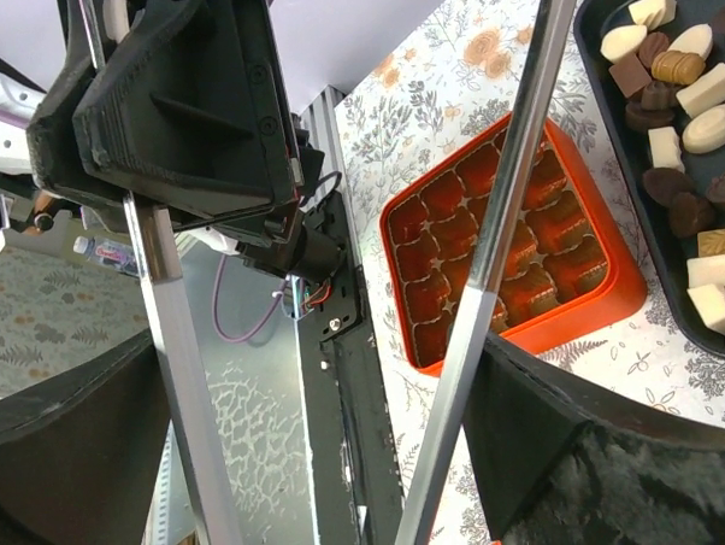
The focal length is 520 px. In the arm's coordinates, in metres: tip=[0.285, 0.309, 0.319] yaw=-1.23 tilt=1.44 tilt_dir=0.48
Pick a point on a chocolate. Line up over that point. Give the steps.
Chocolate: pixel (707, 123)
Going straight down, the gripper lands at: (316, 325)
Offset right in the image ≈ 0.084 m
Offset up in the image ≈ 0.203 m
Image right, in the arm's axes = (cos(yaw), sin(yaw)) = (cos(-1.23), sin(-1.23)) = (0.334, -0.942)
Image up, in the arm's axes = (-sin(yaw), cos(yaw)) = (0.942, 0.334)
Move = offset right × image right + offset up × image up = 0.084 × (0.334, -0.942) + 0.203 × (0.942, 0.334) = (0.219, -0.011) m
Target = tip + move = (0.285, 0.309) + (0.219, -0.011) = (0.504, 0.298) m
Distance to move = √(0.219² + (-0.011)²) = 0.219 m
Lined up to begin with (within 0.02 m)? 0.219 ≥ 0.02, so no
